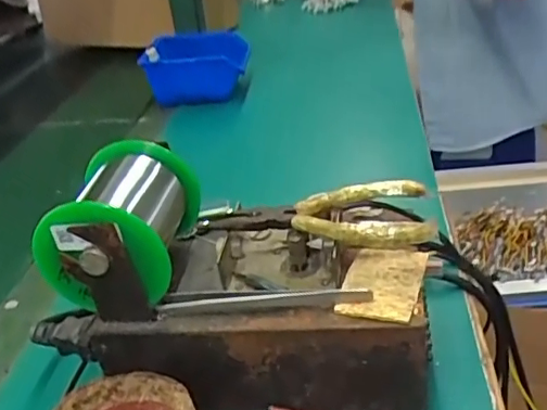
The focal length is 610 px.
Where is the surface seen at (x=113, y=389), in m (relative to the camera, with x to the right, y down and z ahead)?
(-0.087, 0.100, 0.334)

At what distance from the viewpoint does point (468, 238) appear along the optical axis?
106.9 cm

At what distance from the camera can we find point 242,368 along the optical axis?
32.8cm

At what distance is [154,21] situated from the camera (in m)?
0.919

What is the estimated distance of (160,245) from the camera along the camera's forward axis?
306mm

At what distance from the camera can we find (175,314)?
33.2 centimetres

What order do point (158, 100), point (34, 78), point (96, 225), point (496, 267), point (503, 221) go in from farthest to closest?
1. point (34, 78)
2. point (503, 221)
3. point (496, 267)
4. point (158, 100)
5. point (96, 225)

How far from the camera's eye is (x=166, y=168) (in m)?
0.358

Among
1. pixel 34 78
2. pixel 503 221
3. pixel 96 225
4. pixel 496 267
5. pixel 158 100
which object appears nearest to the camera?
pixel 96 225

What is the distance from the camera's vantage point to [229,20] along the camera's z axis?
1.088 metres

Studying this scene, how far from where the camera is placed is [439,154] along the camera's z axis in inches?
60.83

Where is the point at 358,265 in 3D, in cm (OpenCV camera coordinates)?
(4.7, 3.3, 33.4)

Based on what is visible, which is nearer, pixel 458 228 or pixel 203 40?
pixel 203 40

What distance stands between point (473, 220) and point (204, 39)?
58.9 cm

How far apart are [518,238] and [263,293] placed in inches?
33.32

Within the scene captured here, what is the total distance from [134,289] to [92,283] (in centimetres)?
2.1

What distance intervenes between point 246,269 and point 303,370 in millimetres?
69

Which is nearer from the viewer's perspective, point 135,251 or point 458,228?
point 135,251

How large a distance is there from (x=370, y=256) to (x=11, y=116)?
3.599 ft

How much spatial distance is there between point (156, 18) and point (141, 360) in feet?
2.266

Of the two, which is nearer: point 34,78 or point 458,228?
point 458,228

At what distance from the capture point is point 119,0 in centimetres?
92.0

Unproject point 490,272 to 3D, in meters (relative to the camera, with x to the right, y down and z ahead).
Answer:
(0.369, 0.116, 1.020)
